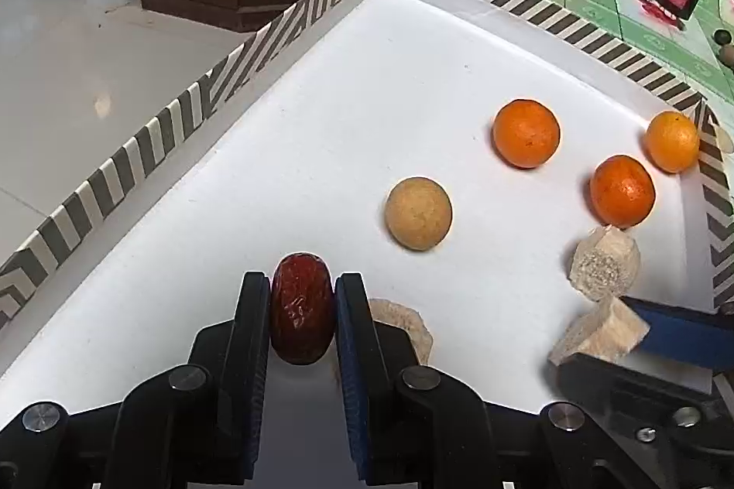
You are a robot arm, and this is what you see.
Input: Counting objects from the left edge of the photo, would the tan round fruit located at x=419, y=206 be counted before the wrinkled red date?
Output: no
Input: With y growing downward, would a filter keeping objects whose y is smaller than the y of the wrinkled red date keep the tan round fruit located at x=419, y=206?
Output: yes
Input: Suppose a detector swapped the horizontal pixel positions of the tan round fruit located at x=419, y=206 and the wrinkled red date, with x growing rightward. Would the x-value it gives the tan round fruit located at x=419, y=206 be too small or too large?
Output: too small
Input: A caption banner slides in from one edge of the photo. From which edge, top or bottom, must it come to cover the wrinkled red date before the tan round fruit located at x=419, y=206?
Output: bottom
